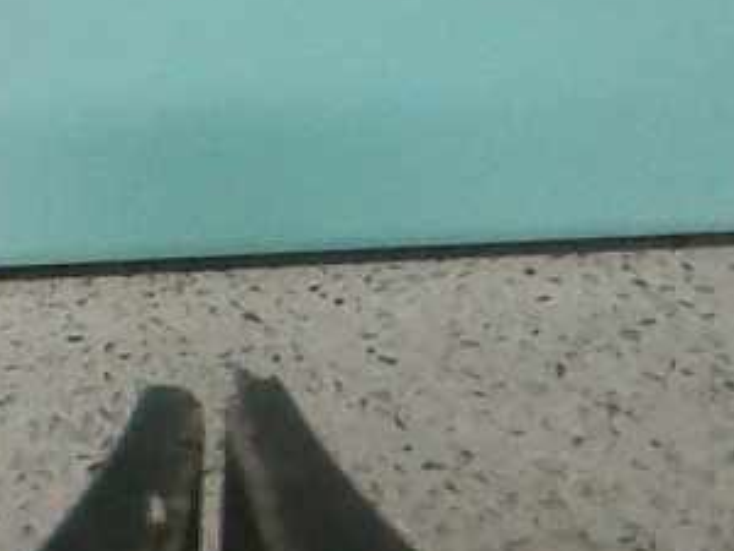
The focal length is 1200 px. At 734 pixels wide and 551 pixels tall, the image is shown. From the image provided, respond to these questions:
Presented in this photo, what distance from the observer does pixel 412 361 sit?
7.14 inches

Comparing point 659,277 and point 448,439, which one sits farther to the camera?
point 659,277

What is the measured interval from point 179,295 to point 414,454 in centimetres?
4.5

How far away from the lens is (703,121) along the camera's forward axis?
182 mm

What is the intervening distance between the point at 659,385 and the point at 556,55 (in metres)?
0.05

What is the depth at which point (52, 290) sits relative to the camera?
18.6 centimetres

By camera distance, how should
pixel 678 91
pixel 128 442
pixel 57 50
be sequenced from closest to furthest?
pixel 128 442 < pixel 57 50 < pixel 678 91

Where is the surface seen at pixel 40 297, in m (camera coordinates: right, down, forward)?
(-0.051, 0.004, 0.184)

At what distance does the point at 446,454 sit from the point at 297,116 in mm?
51

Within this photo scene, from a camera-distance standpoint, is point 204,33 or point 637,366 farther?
point 637,366

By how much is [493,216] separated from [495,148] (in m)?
0.01

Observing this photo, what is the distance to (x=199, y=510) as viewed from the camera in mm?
94

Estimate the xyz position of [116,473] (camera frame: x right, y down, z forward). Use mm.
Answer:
(-19, 15, 92)

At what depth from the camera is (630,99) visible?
176 mm

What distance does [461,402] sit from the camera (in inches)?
6.94

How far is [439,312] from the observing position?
0.19 meters

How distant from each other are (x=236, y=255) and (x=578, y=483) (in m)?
0.06

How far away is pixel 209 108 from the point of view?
0.17 m

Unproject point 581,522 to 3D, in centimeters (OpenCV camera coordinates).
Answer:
(2.7, 3.1, 16.4)

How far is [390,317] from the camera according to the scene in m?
0.19

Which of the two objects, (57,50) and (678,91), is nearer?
(57,50)

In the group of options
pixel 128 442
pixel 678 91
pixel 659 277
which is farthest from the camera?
pixel 659 277
